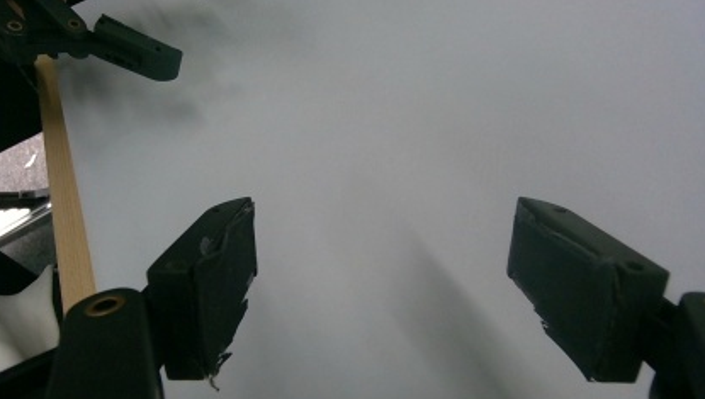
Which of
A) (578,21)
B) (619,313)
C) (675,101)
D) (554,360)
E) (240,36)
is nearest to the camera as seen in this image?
(619,313)

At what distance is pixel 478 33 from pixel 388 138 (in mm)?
88

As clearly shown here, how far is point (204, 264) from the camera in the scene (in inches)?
2.69

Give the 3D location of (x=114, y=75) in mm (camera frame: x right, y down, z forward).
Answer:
(-167, -87, 256)

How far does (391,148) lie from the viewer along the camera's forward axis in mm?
185

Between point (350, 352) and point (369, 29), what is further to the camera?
point (369, 29)

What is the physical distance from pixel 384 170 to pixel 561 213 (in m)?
0.102

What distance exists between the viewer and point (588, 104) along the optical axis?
0.581 feet

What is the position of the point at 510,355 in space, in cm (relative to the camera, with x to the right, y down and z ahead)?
(5.7, 5.7, 13.4)

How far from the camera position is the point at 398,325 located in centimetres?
14.5

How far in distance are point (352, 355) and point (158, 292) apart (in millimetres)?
96

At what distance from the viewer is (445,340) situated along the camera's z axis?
14.0 centimetres

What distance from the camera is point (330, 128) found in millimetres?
199

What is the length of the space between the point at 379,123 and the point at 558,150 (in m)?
0.086

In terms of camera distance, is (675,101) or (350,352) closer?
(350,352)

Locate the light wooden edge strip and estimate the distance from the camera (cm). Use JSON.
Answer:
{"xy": [65, 219], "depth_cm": 20.2}

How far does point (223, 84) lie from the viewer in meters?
0.232

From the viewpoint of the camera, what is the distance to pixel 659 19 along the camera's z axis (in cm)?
19.4
